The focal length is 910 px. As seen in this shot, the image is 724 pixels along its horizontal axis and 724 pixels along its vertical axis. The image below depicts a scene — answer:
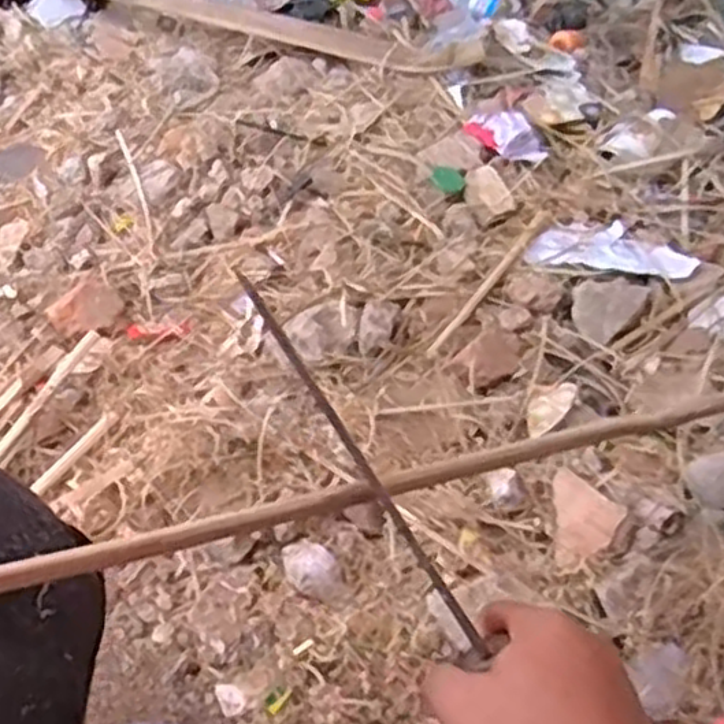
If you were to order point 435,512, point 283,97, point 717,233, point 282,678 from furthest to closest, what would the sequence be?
point 283,97
point 717,233
point 435,512
point 282,678

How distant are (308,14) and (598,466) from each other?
2.721ft

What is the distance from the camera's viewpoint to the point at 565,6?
1376mm

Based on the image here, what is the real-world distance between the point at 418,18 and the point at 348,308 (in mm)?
579

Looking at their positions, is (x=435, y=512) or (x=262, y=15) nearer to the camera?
(x=435, y=512)

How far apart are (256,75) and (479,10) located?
1.125 feet

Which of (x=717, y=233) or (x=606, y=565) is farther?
(x=717, y=233)

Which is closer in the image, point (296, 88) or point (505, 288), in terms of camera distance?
point (505, 288)

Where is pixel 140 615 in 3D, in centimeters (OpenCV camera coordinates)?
(-19.8, 22.6, 79.6)

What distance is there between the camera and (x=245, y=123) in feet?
3.90

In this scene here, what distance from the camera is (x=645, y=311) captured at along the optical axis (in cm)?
101.9

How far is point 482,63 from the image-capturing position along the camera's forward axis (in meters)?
1.27

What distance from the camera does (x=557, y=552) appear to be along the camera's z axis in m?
0.84

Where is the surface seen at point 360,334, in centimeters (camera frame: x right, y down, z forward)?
(-0.2, -2.9, 97.3)

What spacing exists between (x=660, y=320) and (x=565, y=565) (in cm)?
32.8

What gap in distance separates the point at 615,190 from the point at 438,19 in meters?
0.40

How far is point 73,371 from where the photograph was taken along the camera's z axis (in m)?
0.94

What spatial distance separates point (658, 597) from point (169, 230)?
2.182 feet

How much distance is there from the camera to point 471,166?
3.720 feet

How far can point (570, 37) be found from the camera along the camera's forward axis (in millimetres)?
1342

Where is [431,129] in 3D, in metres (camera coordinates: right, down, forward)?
(0.090, -0.304, 1.210)

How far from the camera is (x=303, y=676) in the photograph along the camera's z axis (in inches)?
30.25

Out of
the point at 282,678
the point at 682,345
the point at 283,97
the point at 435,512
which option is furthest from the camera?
the point at 283,97
